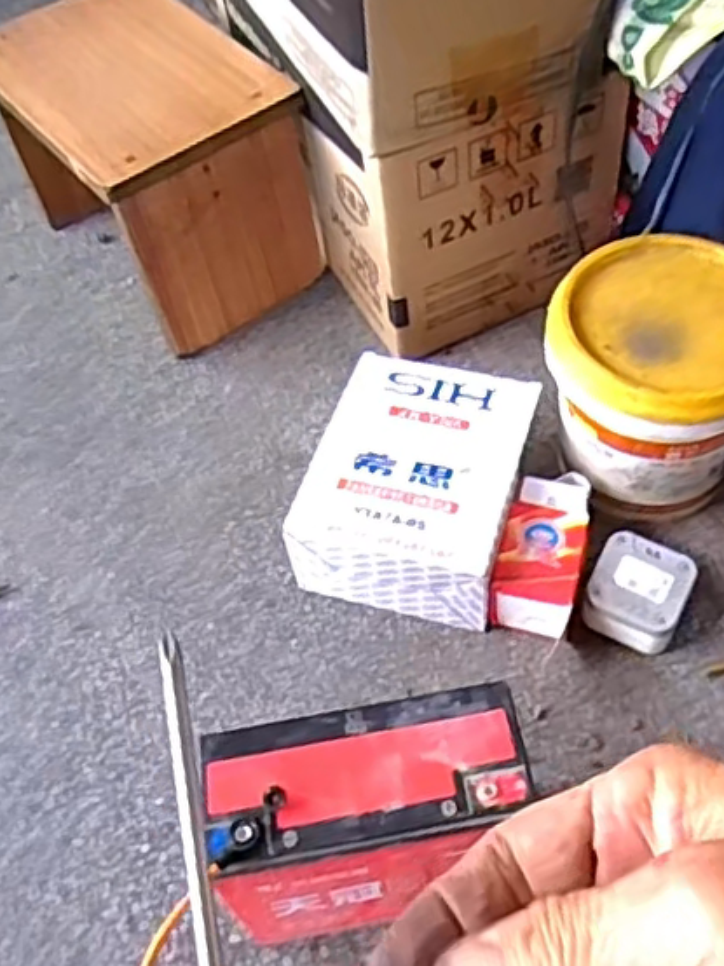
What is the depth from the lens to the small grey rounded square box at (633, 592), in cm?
75.0
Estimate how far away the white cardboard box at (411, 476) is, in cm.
79.3
